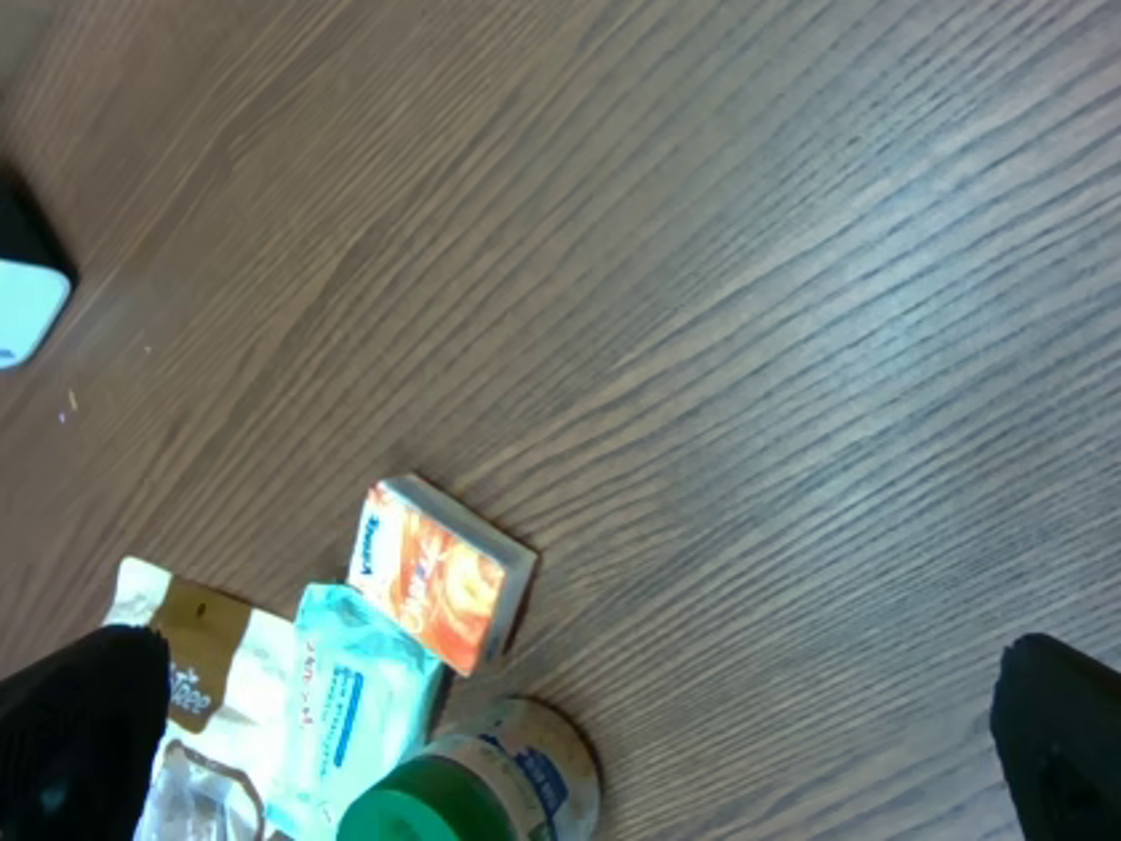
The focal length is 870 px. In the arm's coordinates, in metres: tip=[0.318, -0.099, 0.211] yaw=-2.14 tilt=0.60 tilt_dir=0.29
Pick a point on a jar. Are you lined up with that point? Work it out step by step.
Jar: pixel (500, 783)
Going straight down, the gripper lands at: (893, 430)
Offset right in the picture ≈ -0.123 m
Offset up in the picture ≈ -0.129 m
Picture right, in the arm's axes = (cos(yaw), sin(yaw)) = (cos(-2.14), sin(-2.14)) = (-0.539, -0.842)
Picture up, in the arm's axes = (-sin(yaw), cos(yaw)) = (0.842, -0.539)
Move = offset right × picture right + offset up × picture up = -0.123 × (-0.539, -0.842) + (-0.129) × (0.842, -0.539) = (-0.042, 0.173) m
New position = tip + move = (0.318, -0.099) + (-0.042, 0.173) = (0.276, 0.074) m
Length of the move = √((-0.042)² + 0.173²) = 0.178 m
Lined up (within 0.02 m)? 0.178 ≥ 0.02, so no
